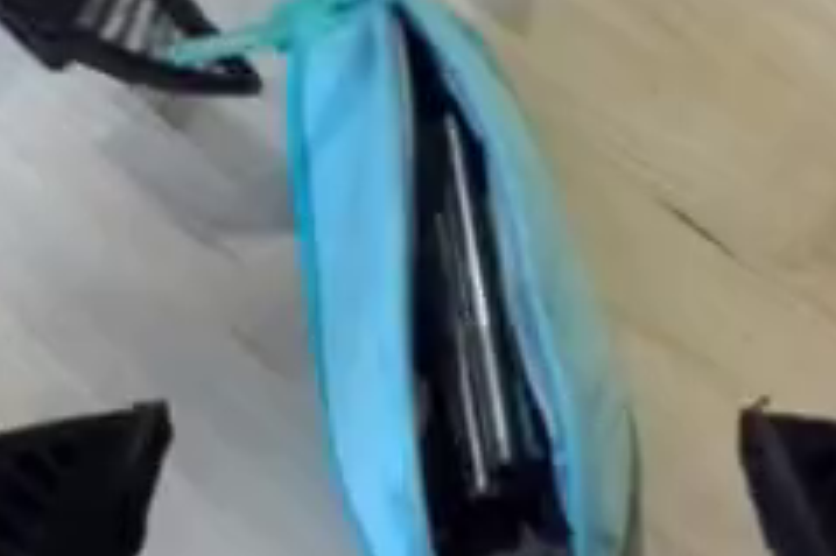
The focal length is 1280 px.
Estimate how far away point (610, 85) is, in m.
0.476
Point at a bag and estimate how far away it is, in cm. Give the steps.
Position in the image: (452, 197)
Edges: (313, 335), (564, 237)
Apparent size = √((564 - 313)² + (335 - 237)²) = 269 px
Physical size ≈ 7.9 cm
Depth = focal length × physical size / apparent size = 1280 × 7.9 / 269 = 37.6 cm
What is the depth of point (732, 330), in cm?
43.6
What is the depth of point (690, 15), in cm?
48.5
